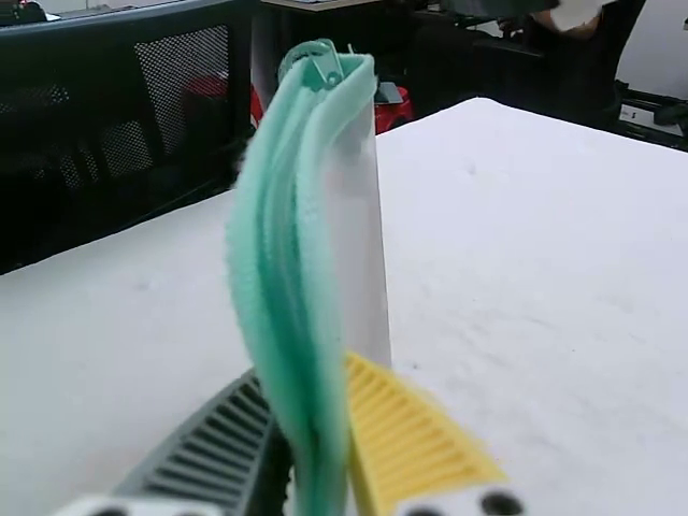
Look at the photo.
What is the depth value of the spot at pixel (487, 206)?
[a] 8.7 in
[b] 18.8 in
[b] 18.8 in

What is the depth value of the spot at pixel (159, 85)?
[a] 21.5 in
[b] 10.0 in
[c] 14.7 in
[a] 21.5 in

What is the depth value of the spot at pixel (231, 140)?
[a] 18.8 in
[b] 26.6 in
[b] 26.6 in

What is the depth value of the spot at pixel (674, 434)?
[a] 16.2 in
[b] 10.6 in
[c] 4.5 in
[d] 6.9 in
[b] 10.6 in

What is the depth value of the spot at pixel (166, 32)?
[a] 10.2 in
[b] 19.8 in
[b] 19.8 in

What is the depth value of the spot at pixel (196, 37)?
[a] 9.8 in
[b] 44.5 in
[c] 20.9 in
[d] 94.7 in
[c] 20.9 in

